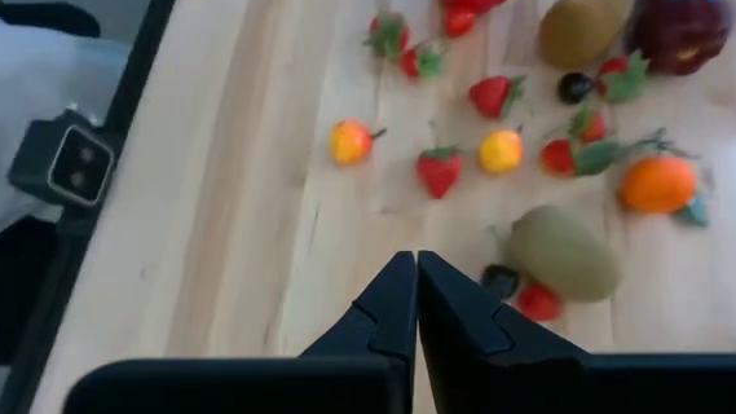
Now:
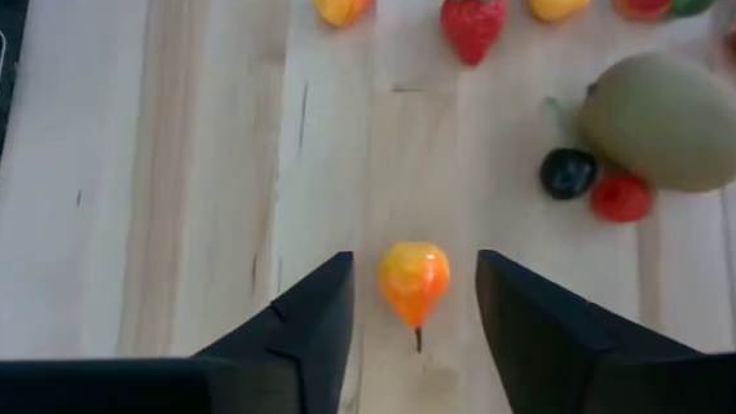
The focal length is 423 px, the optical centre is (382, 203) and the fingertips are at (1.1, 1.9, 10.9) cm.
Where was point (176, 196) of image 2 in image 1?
[215, 277]
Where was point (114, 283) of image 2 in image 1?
[160, 339]
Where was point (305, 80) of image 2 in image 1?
[318, 201]
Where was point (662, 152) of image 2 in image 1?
[559, 273]
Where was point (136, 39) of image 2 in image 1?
[200, 162]
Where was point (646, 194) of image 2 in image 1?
[552, 302]
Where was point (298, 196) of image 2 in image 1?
[305, 283]
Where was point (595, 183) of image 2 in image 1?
[518, 291]
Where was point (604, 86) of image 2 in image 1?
[522, 225]
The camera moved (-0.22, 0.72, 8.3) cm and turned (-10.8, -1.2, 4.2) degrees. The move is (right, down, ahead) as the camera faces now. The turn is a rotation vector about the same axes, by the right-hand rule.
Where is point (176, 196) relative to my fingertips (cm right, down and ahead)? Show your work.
In image 1: (215, 277)
Lens distortion: small
With the camera's turn undone = (215, 277) rotated by (10.8, 1.2, -4.2) degrees = (231, 208)
Disparity in x = 231 - 176 = 55 px
Pixels from centre = 231 - 382 = -151 px
Depth = (focal length * move right - pixels from centre * move ahead) / disparity = (423 * (-0.22) - (-151) * 8.3) / 55 = (-93.06 - (-1253.3)) / 55 = 1160.24 / 55 = 21.1 cm
Right of the camera = (x - centre x) * depth / focal length = (176 - 382) * 21.1 / 423 = -10.3 cm
Down from the camera = (y - centre y) * depth / focal length = (196 - 203) * 21.1 / 423 = -0.3 cm
From the fingertips = (right, down, depth) - fingertips = (-10.3, -0.3, 21.1) - (1.1, 1.9, 10.9) = (-11.4, -2.2, 10.2) cm
Would the fingertips close on that exact spot? no
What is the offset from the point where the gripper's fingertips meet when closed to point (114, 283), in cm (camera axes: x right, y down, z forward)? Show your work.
In image 1: (160, 339)
Lens distortion: small
With the camera's turn undone = (160, 339) rotated by (10.8, 1.2, -4.2) degrees = (188, 269)
Disparity in x = 188 - 114 = 74 px
Pixels from centre = 188 - 382 = -194 px
Depth = (focal length * move right - pixels from centre * move ahead) / disparity = (423 * (-0.22) - (-194) * 8.3) / 74 = (-93.06 - (-1610.2)) / 74 = 1517.14 / 74 = 20.5 cm
Right of the camera ~ -13.1 cm
Down from the camera ~ 4.0 cm
From the fingertips = (right, down, depth) - fingertips = (-13.1, 4.0, 20.5) - (1.1, 1.9, 10.9) = (-14.2, 2.1, 9.6) cm
Would the fingertips close on that exact spot? no
